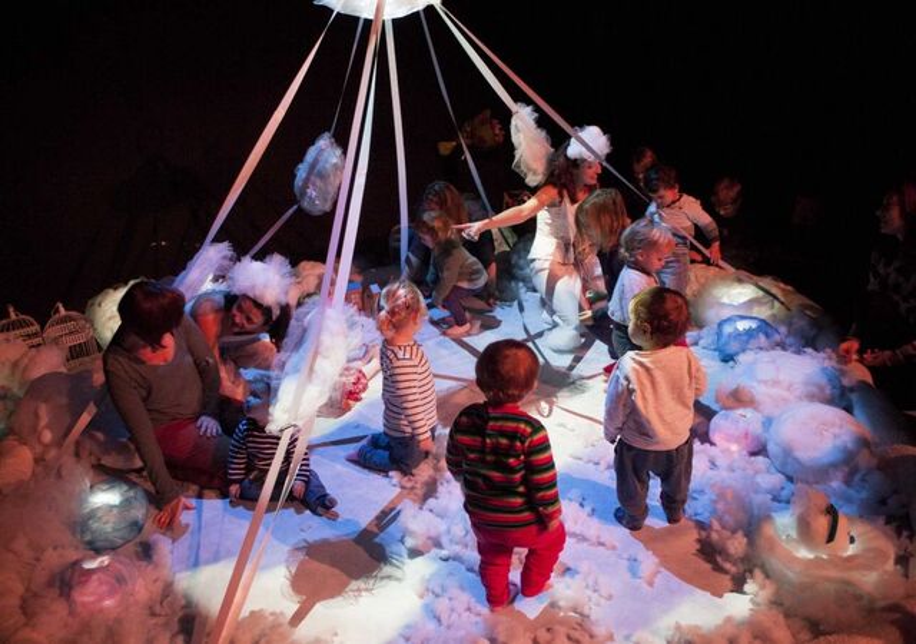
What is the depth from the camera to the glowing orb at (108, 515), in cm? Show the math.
Edges: (112, 477), (112, 550)
Physical span across the line of sight ≈ 29.5 cm
Span in pixels = 550 - 477 = 73 px
Focal length ≈ 630 px
Depth = focal length * physical span / span in pixels = 630 * 29.5 / 73 = 254.6 cm
